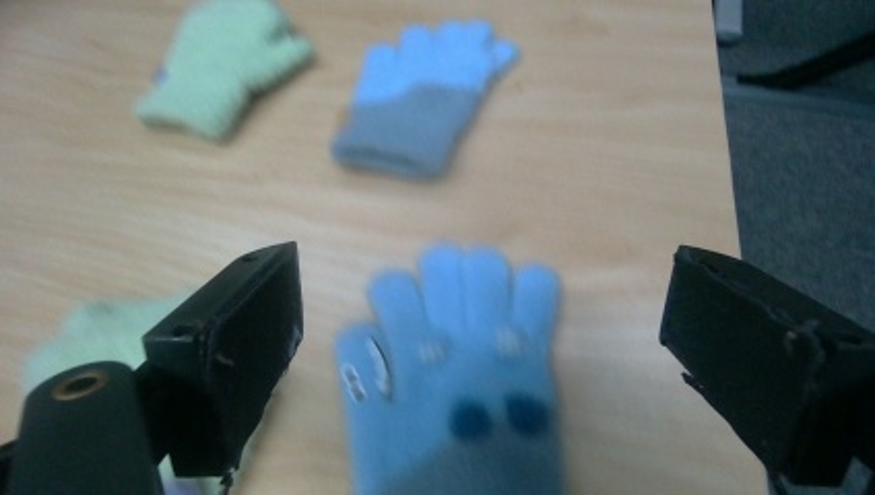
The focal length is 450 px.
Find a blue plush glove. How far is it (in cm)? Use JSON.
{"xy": [448, 388], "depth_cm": 15.4}
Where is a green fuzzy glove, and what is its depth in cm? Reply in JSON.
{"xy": [238, 50], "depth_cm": 25.6}
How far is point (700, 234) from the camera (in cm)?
19.4
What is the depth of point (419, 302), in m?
0.177
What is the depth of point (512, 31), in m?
0.281
